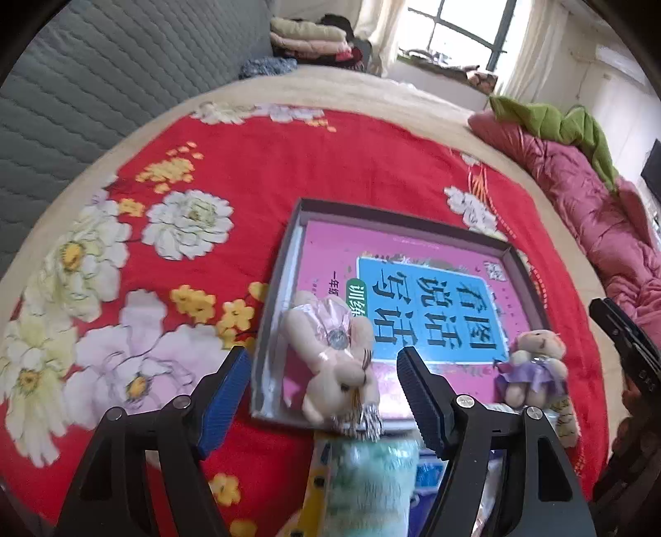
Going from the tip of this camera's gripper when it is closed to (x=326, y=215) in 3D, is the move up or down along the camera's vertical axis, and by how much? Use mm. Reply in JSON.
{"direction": "up", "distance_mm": 113}

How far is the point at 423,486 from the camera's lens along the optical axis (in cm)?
11.9

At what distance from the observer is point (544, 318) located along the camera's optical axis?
0.722 ft

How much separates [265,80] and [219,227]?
87.4 centimetres

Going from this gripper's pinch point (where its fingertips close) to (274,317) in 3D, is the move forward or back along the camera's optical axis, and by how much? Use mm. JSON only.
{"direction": "forward", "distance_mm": 60}

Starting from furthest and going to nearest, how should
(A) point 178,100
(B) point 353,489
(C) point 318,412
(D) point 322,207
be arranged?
(A) point 178,100, (D) point 322,207, (C) point 318,412, (B) point 353,489

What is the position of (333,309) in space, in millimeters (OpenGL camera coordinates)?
(5, -19, -185)

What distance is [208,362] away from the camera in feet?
0.574

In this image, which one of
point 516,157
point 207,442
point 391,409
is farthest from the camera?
point 516,157

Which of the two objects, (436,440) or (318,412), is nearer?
(436,440)

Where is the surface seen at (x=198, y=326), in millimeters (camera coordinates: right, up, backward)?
(-105, -36, -190)

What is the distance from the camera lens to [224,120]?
398 mm

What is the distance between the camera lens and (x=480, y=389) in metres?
0.189

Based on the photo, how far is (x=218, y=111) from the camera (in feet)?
1.381

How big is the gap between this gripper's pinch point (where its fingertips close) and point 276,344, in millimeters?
67

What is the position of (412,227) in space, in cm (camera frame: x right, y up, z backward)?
(10.4, 6.7, -29.2)

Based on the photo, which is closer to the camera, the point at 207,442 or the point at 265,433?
the point at 207,442

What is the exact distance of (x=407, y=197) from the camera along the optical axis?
13.68 inches

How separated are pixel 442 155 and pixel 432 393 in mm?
527

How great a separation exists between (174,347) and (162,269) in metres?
0.078

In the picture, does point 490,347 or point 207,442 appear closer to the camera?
point 207,442

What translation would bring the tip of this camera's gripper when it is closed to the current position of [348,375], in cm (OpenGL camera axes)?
(1.3, -1.9, -1.2)

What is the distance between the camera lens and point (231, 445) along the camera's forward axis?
13.6 cm

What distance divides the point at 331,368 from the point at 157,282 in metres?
0.173

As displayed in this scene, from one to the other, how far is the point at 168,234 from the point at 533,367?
382mm

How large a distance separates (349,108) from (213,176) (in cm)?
49.5

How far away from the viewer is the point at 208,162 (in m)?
0.316
